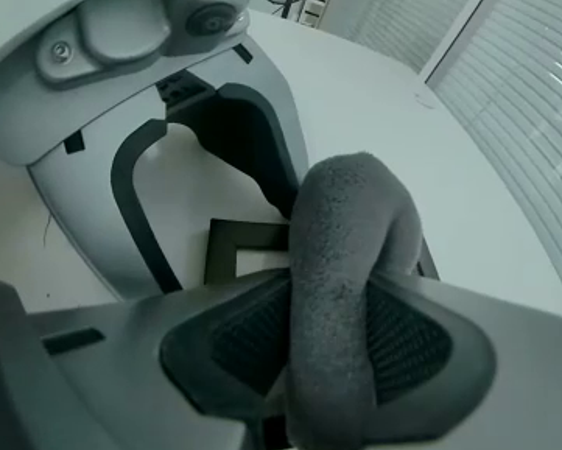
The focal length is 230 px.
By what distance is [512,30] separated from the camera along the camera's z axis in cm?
19.8

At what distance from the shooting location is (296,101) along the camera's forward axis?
8.99 inches

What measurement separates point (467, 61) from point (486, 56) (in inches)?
1.86

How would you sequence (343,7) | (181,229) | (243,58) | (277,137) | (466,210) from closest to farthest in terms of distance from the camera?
(243,58) → (277,137) → (181,229) → (466,210) → (343,7)

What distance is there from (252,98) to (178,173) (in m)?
0.081

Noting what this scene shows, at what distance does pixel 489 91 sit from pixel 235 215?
1.648 feet

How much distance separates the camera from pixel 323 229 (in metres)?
0.091

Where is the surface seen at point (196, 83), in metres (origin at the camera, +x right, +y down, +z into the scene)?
(-0.038, -0.056, 0.086)

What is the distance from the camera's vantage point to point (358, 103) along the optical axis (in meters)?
0.263

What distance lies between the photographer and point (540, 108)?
0.671 ft

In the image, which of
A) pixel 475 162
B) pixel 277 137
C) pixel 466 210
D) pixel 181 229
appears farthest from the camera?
pixel 475 162

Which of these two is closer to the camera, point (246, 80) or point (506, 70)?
point (246, 80)

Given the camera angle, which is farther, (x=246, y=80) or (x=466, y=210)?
(x=466, y=210)

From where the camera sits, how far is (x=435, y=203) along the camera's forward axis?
0.679 ft

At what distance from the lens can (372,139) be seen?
9.11 inches

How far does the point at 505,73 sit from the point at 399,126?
11.30 inches

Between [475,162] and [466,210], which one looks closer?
[466,210]

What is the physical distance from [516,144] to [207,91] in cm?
47.2

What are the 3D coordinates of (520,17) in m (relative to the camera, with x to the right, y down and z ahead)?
(0.433, -0.352, 0.172)

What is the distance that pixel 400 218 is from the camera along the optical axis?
95mm

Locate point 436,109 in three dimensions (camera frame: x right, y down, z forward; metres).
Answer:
(0.292, -0.207, 0.341)

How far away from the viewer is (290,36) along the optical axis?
1.083 feet

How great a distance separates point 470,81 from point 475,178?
0.267 metres
